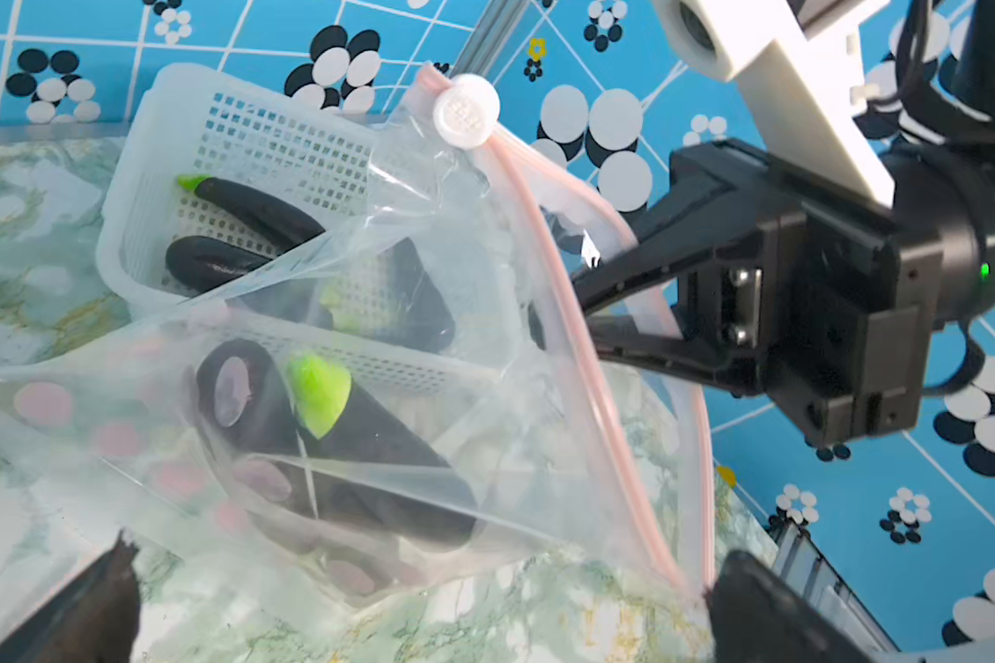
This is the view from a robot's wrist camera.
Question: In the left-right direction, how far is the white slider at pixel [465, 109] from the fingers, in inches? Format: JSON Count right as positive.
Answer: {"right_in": 0.5}

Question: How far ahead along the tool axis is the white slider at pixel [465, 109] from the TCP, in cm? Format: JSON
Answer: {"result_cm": 8.8}

